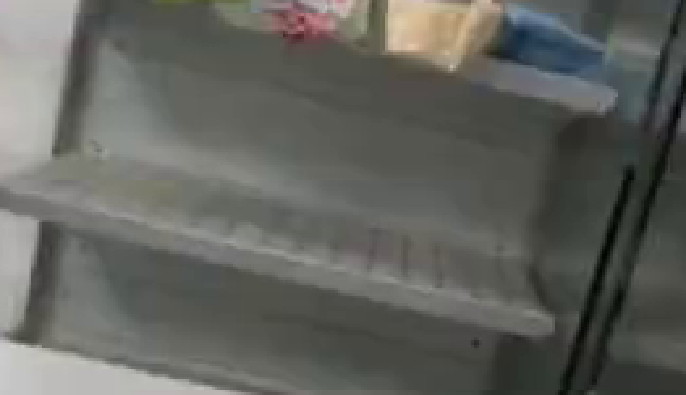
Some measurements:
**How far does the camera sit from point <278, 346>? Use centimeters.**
It's about 172.4 centimeters away.

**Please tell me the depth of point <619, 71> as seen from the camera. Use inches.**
It's roughly 52.0 inches from the lens.

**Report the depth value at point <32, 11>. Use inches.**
About 57.6 inches.

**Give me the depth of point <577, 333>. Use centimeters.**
It's about 124.7 centimeters away.

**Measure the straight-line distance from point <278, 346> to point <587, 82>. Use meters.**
About 0.802 meters.

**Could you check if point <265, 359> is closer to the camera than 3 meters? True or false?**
true

